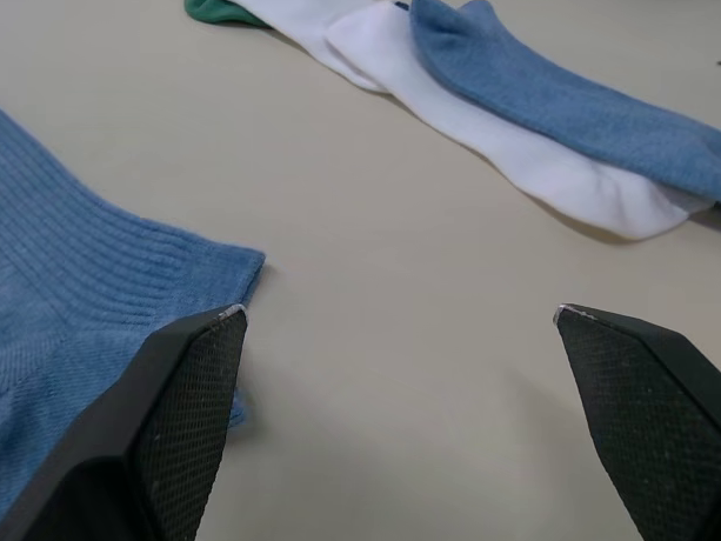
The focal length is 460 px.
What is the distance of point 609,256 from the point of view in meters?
0.17

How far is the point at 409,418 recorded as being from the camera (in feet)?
0.40

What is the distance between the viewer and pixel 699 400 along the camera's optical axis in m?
0.06

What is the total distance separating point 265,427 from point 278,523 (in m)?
0.03

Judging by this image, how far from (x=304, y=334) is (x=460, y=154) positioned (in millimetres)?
117

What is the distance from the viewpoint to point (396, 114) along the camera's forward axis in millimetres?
223

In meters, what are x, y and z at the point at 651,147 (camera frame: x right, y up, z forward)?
(0.128, 0.054, 0.198)

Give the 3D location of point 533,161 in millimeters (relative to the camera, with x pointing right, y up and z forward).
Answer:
(75, 47, 198)

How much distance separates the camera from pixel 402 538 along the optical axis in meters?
0.10

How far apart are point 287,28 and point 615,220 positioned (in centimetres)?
19.8

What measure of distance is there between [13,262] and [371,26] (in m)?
0.19

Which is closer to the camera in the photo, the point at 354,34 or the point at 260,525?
the point at 260,525

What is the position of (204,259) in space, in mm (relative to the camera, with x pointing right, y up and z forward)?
(-52, 4, 153)

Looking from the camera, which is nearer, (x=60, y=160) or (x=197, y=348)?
(x=197, y=348)

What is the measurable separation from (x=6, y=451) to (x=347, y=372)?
87 millimetres

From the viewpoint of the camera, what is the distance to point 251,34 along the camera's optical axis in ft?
0.86

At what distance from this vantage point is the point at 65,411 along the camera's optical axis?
0.390 ft

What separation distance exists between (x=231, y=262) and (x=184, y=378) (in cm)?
8.7

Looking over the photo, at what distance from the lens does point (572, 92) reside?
0.24 m

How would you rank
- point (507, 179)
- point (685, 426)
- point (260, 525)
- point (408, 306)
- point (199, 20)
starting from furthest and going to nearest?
point (199, 20) > point (507, 179) > point (408, 306) > point (260, 525) > point (685, 426)

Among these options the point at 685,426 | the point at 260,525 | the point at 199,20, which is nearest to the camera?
the point at 685,426

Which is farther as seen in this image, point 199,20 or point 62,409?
point 199,20

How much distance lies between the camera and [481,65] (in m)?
0.24
